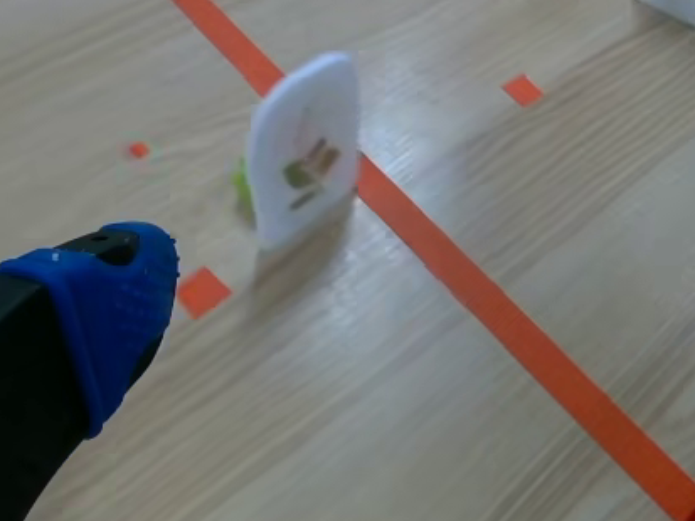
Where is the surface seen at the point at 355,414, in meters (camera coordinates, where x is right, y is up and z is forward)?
(0.004, -0.065, 0.284)

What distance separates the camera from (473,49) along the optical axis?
396 mm

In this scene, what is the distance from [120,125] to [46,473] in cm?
29.6

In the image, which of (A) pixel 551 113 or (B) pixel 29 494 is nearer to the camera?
(B) pixel 29 494

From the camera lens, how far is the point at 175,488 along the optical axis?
26.8 cm

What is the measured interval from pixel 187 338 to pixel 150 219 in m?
0.067

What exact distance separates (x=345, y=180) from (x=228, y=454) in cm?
13.7

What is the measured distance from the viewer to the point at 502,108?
37.3 centimetres

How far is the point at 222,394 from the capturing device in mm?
287

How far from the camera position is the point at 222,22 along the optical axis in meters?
0.398

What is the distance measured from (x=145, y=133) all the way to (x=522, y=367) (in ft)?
0.742

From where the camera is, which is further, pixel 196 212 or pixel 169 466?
pixel 196 212

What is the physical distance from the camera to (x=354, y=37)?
39.7 centimetres

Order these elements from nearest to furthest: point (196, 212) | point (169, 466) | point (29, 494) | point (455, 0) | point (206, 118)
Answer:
point (29, 494), point (169, 466), point (196, 212), point (206, 118), point (455, 0)

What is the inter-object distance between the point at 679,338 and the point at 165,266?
0.272 meters

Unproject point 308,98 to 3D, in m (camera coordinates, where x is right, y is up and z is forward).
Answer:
(-0.015, 0.064, 0.260)

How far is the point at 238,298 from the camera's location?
30.9cm

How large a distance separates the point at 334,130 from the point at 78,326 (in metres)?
0.208

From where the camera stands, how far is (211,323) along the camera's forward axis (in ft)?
0.993

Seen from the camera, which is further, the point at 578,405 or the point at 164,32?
the point at 164,32

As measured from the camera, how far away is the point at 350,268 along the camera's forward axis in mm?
318

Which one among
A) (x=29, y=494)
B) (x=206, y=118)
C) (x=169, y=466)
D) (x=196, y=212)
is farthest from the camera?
(x=206, y=118)

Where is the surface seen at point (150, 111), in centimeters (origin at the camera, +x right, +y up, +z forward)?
(-10.6, 8.1, 36.2)
